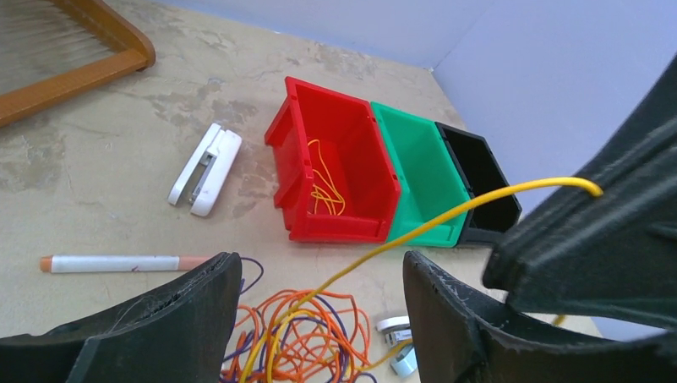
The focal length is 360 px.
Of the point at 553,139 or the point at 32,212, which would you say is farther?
the point at 553,139

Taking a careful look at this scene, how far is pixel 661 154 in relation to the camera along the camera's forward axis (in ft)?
0.27

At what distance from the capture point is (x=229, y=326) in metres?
0.13

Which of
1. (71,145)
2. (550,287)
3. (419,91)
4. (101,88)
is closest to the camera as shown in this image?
(550,287)

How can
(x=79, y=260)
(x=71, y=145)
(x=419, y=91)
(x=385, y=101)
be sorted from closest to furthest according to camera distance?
1. (x=79, y=260)
2. (x=71, y=145)
3. (x=385, y=101)
4. (x=419, y=91)

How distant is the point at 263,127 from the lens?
463 mm

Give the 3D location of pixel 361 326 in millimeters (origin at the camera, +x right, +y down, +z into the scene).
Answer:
(23, 139, 369)

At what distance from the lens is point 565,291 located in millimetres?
82

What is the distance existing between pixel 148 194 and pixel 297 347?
0.640ft

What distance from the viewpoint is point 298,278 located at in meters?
0.37

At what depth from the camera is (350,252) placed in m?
0.42

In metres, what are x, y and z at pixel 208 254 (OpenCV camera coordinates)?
(-0.120, 0.057, 0.332)

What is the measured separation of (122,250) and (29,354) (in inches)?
11.27

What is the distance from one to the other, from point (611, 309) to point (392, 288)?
350 millimetres

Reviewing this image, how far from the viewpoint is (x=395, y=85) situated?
2.383 ft

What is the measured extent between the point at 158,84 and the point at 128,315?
39.9cm

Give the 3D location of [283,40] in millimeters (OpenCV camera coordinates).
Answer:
(-91, -250, 603)

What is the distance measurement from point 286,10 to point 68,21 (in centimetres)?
30.8

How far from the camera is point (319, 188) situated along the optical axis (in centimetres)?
44.3

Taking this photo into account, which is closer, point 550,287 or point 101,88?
point 550,287

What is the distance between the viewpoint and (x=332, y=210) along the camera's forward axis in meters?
0.44

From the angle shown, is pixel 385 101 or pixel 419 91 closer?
pixel 385 101

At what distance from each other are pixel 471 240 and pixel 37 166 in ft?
1.59
